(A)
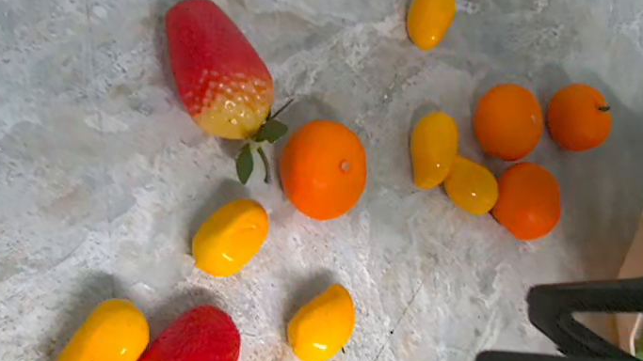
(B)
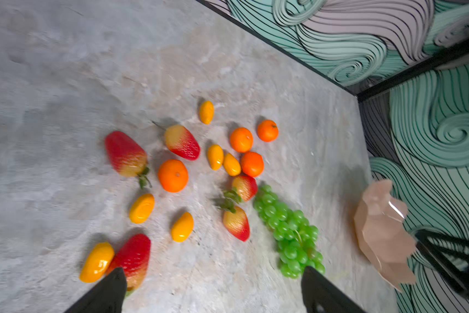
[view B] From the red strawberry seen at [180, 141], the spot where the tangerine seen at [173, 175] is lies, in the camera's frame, 0.007 meters left, 0.045 meters down and 0.017 meters back.
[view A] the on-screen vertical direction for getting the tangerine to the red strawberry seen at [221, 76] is up
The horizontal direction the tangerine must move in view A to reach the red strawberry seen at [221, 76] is left.
